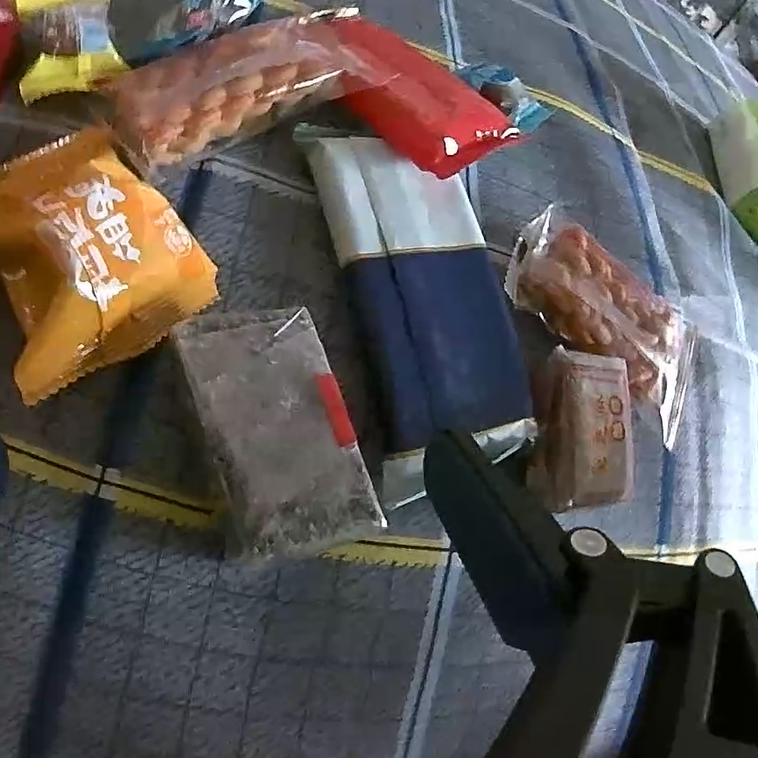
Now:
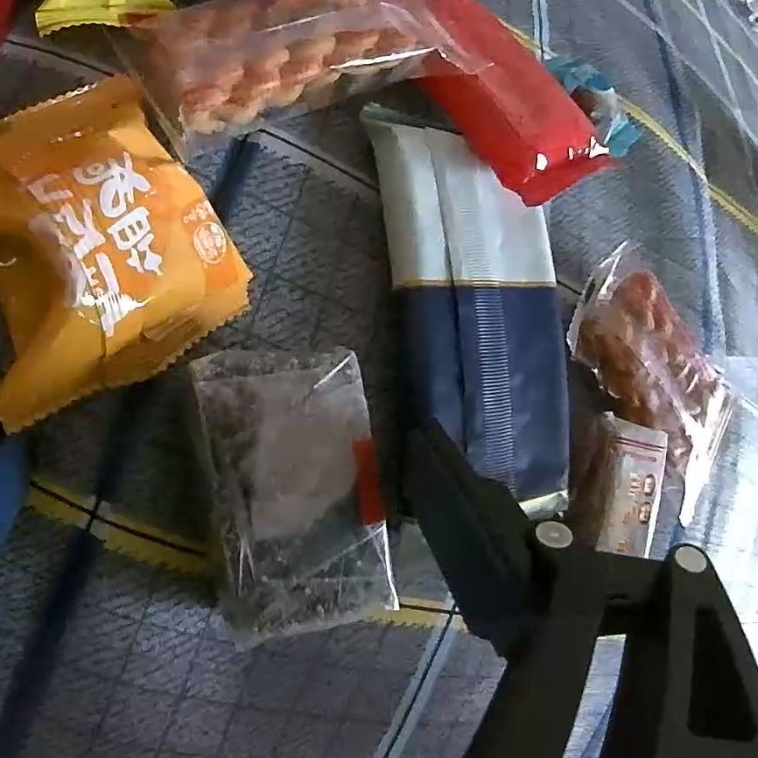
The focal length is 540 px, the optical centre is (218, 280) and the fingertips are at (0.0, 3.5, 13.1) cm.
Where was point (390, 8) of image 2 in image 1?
[306, 44]
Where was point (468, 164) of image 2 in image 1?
[390, 159]
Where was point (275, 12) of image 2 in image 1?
[212, 62]
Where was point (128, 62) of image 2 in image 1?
[98, 116]
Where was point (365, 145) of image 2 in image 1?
[301, 160]
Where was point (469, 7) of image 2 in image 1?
[376, 34]
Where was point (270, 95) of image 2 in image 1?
[215, 125]
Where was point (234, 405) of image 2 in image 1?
[210, 355]
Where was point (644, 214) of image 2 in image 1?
[573, 185]
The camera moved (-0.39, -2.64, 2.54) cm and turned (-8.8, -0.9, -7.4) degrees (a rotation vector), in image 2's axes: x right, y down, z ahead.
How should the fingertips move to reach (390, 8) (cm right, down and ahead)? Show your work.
Match in image 1: (306, 44)
Lens distortion: too large to triangulate
Estimated depth ≈ 14.1 cm
Right of the camera ≈ 5.2 cm
Down from the camera ≈ -8.2 cm
Offset = (right, down, depth) - fingertips = (5.2, -8.2, 14.1) - (0.0, 3.5, 13.1) = (5.2, -11.7, 1.0) cm
If I closed now, would that point be between the fingertips? no
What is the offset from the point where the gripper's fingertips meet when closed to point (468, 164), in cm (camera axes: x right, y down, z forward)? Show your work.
Match in image 1: (390, 159)
Lens distortion: large, but it mostly cancels out here
With the camera's turn undone = (390, 159) rotated by (8.8, 0.9, 7.4) degrees = (428, 93)
Disparity in y = 93 - 164 = -71 px
Pixels from centre = 93 - 280 = -187 px
Depth = (focal length × move down - pixels from centre × move ahead) / disparity = (540 × (-2.64) - (-187) × 2.54) / (-71) = (-1425.6 - (-474.98)) / (-71) = -950.62 / (-71) = 13.4 cm
Right of the camera ≈ 6.8 cm
Down from the camera ≈ -3.2 cm
Offset = (right, down, depth) - fingertips = (6.8, -3.2, 13.4) - (0.0, 3.5, 13.1) = (6.8, -6.7, 0.3) cm
If I closed now, would that point be between the fingertips? no
